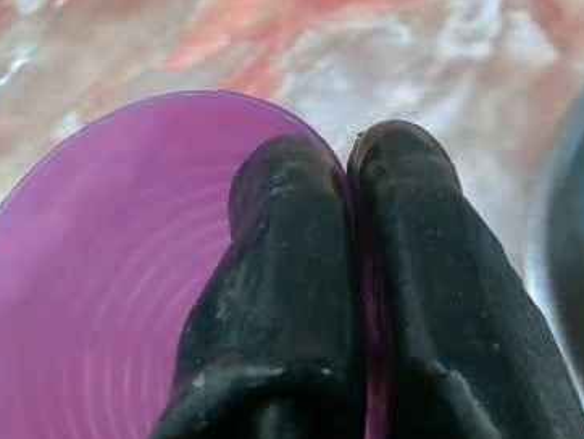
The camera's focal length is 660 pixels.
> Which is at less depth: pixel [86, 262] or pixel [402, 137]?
pixel [402, 137]
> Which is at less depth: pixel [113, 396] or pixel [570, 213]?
pixel [113, 396]
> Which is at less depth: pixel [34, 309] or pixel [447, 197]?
pixel [447, 197]
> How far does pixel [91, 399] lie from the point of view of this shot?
13.0 centimeters
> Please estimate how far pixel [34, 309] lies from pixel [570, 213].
12.4 centimeters
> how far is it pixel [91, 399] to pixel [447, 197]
8.7 centimeters
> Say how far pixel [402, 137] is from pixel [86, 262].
7.6 centimeters
